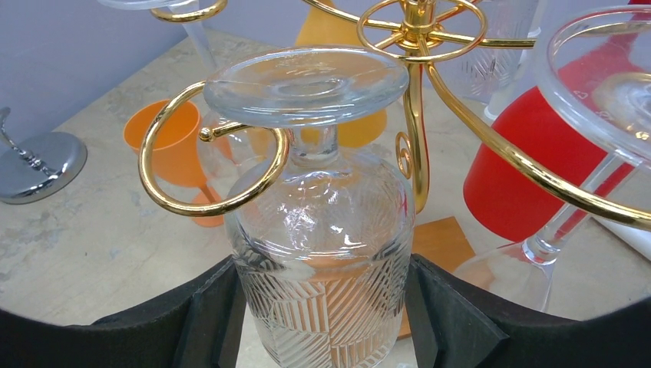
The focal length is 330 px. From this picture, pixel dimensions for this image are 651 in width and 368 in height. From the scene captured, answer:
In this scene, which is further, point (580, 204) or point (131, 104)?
point (131, 104)

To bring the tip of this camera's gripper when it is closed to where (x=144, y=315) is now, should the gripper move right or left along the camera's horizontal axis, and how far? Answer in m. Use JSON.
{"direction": "left", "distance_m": 0.037}

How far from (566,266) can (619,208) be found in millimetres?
413

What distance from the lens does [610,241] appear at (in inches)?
16.17

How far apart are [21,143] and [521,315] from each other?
0.79 metres

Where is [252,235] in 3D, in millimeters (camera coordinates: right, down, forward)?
(-24, 14, 100)

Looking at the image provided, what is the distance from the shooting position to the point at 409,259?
4.66 inches

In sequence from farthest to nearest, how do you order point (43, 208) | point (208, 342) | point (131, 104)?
point (131, 104), point (43, 208), point (208, 342)

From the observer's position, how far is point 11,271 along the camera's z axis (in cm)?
45.6

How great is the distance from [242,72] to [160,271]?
420 millimetres

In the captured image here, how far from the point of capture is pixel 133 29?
0.72 meters

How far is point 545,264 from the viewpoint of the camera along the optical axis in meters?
0.14

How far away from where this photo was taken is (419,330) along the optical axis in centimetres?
11.0

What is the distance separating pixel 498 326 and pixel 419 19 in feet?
0.42

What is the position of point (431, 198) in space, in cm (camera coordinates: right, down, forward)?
(14.1, 1.3, 47.2)

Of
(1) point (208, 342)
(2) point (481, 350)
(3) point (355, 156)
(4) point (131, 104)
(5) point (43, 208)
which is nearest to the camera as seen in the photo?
(2) point (481, 350)

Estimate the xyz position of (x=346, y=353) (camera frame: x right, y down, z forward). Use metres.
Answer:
(0.005, 0.059, 0.118)

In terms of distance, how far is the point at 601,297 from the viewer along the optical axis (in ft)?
1.23

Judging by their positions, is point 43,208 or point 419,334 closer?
point 419,334

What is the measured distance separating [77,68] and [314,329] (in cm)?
79.3

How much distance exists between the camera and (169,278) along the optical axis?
1.415 ft

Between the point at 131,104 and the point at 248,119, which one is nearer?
the point at 248,119

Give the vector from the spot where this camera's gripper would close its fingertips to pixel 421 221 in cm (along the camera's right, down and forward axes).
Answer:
(12.2, 1.9, 30.2)

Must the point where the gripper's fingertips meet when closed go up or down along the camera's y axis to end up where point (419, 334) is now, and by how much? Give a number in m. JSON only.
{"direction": "down", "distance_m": 0.023}

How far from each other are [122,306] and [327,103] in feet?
1.48

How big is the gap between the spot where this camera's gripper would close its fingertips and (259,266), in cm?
5.1

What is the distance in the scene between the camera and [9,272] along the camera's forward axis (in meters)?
0.46
